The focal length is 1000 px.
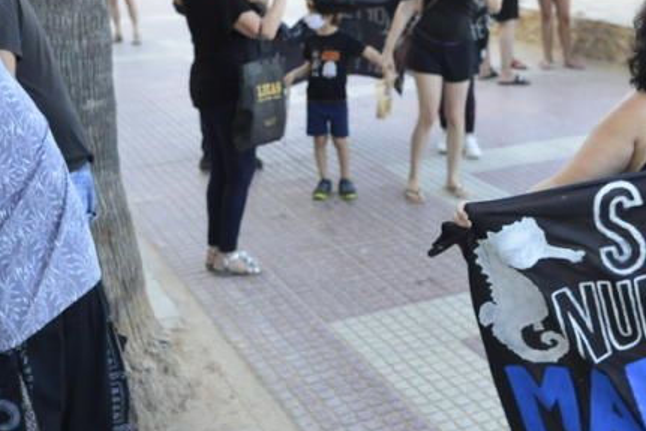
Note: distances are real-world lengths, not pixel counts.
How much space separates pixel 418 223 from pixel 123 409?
12.5 feet

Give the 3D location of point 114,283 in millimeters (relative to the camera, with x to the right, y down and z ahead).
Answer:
(-848, 278, 4178)

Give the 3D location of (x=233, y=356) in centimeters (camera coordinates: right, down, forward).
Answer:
(-42, 68, 485)

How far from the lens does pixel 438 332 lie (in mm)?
4984

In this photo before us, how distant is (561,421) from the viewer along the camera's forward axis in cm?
285

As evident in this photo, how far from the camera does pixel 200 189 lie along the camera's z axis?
734 centimetres

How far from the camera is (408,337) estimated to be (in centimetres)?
495

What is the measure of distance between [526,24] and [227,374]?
9014 millimetres

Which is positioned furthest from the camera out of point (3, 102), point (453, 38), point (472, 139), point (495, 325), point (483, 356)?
point (472, 139)

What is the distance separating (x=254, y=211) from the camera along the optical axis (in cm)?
684

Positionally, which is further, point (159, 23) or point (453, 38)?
point (159, 23)

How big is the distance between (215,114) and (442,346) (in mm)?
1739

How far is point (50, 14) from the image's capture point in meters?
3.87

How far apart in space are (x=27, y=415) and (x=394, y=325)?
2733 millimetres

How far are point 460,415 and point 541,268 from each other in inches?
63.6

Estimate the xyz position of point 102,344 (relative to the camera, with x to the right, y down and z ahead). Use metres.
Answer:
(-0.59, 0.35, 2.76)

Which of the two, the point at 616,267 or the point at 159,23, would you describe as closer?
the point at 616,267

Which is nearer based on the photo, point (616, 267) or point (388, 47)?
point (616, 267)

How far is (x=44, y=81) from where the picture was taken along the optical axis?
320cm

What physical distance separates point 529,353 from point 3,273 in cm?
142

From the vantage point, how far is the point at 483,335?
113 inches

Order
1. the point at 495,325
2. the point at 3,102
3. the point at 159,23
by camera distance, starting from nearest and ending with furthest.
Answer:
the point at 3,102
the point at 495,325
the point at 159,23

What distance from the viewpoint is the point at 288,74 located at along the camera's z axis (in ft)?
22.5
